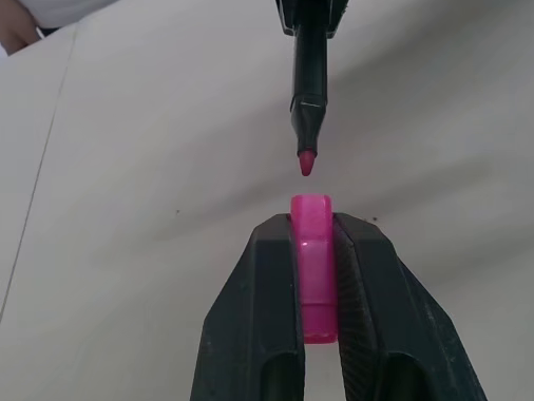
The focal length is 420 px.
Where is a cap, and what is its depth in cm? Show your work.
Pixel: (311, 256)
Edges: (310, 194), (318, 343)
Size in the image = √((318 - 310)² + (343 - 194)²) = 149 px
Actual size ≈ 3.2 cm
Distance = focal length · actual size / size in the image = 420 · 3.2 / 149 = 9.0 cm
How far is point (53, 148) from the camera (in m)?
0.35
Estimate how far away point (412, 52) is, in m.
0.26
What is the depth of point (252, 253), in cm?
7.7
